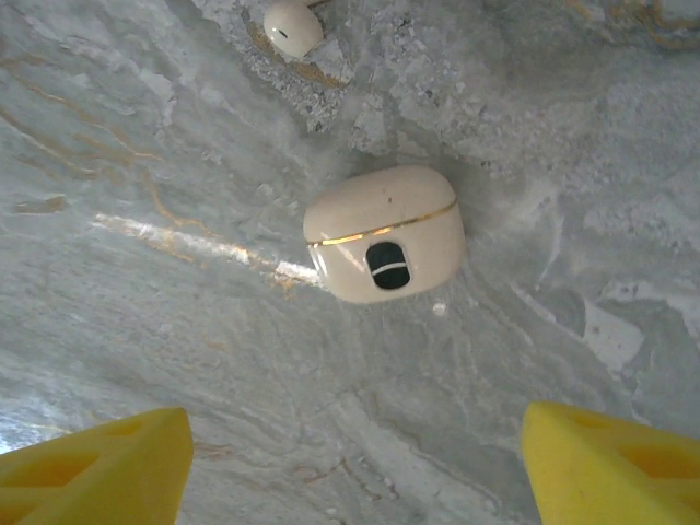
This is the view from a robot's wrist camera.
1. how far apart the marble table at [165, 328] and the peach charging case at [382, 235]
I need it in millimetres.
About 116 millimetres.
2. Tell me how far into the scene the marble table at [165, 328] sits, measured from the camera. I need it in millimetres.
About 193 millimetres.
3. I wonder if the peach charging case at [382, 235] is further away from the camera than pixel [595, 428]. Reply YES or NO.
YES
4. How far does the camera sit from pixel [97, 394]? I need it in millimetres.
Around 216 millimetres.
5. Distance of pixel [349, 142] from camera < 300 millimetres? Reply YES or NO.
YES
